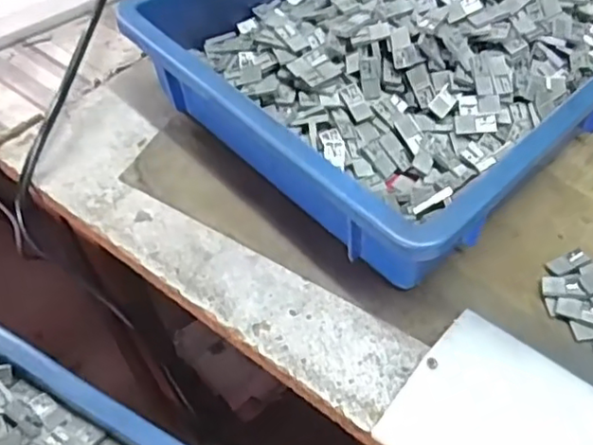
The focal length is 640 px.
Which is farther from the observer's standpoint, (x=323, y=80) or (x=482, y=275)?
(x=323, y=80)

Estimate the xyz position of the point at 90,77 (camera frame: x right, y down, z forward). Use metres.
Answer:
(-0.164, -0.117, 0.526)

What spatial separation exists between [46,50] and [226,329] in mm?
317

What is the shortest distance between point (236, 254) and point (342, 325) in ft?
0.278

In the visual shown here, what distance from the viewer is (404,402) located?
35.1 cm

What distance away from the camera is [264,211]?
43.7 centimetres

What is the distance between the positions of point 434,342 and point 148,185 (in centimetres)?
22.5

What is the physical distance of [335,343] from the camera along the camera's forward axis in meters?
0.379

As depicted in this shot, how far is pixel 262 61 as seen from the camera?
1.548 ft

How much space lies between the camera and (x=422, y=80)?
1.453 feet

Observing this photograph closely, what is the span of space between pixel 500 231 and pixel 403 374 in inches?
4.90

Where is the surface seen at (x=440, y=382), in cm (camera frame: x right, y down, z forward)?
(8.2, 9.0, 35.6)

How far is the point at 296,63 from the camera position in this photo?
451mm

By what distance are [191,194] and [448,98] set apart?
192mm

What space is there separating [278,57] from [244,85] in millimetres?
32

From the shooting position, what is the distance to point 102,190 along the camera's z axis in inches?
18.00

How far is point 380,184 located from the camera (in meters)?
0.430

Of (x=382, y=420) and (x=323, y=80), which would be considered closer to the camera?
(x=382, y=420)

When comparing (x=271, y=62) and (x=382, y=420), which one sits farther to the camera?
(x=271, y=62)

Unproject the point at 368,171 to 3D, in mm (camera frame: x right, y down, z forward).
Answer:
(50, -35, 435)

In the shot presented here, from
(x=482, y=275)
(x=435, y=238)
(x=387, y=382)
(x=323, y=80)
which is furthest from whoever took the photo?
(x=323, y=80)

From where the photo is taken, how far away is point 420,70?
1.448 feet

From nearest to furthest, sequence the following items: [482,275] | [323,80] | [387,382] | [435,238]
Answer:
[435,238], [387,382], [482,275], [323,80]
